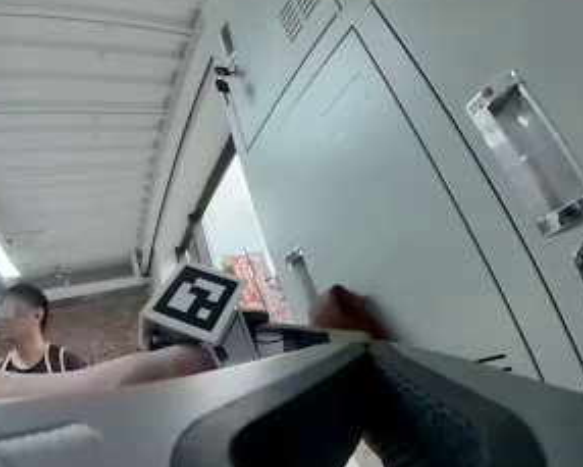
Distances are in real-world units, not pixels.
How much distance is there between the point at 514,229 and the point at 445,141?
0.267 ft

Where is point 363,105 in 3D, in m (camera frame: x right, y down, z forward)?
(0.063, -0.117, 0.259)

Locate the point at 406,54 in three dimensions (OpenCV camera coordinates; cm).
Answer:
(8.9, -14.6, 21.1)

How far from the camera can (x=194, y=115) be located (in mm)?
2254

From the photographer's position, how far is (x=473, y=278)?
197mm

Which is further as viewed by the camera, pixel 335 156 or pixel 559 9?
pixel 335 156

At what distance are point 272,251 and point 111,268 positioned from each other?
4.821m

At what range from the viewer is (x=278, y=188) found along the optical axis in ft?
1.330

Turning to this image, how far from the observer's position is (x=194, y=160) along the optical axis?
8.976 ft

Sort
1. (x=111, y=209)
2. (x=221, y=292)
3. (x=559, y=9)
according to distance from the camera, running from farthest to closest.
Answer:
(x=111, y=209) → (x=221, y=292) → (x=559, y=9)

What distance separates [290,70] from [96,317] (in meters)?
5.127

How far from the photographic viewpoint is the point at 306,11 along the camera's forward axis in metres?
0.310

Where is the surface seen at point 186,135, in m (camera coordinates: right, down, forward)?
(-0.877, -0.773, 2.460)

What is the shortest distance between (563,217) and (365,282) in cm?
18.8

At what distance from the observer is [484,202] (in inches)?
7.13

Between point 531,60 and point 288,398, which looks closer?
point 288,398

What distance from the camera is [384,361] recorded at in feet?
0.301

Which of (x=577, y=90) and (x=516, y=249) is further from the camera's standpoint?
(x=516, y=249)

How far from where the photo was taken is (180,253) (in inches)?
169.01

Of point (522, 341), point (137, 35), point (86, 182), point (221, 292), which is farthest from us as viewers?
point (86, 182)

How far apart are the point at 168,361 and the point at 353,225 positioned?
0.196 meters

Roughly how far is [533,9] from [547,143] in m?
0.091

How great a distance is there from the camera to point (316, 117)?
1.044 feet
